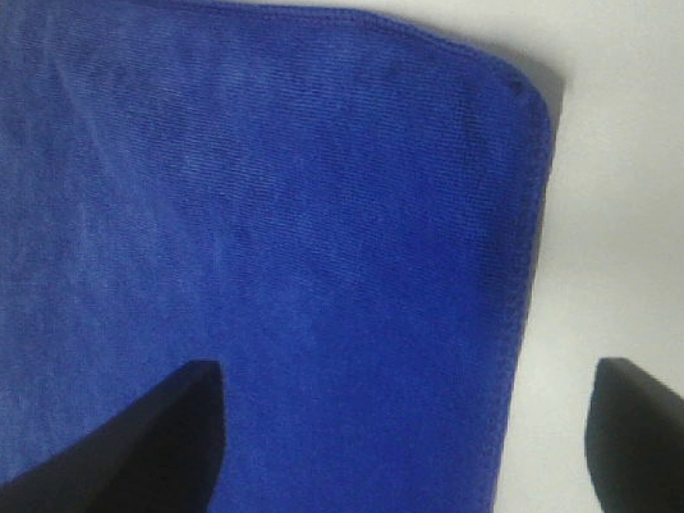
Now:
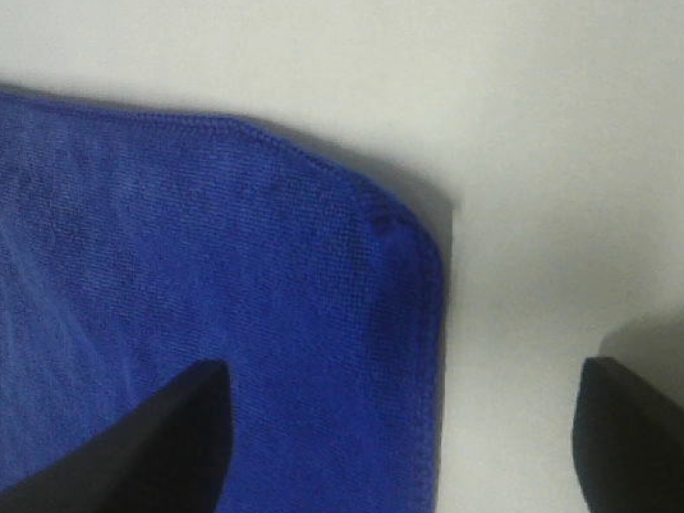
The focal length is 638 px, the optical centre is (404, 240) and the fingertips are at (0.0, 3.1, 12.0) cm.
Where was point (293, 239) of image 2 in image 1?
[410, 115]
